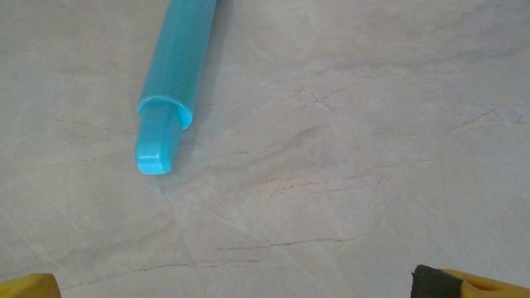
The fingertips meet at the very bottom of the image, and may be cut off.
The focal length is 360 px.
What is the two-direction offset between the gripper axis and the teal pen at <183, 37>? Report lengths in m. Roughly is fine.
0.03 metres left / 0.04 metres up.
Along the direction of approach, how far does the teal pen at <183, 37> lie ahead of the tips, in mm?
166 millimetres.
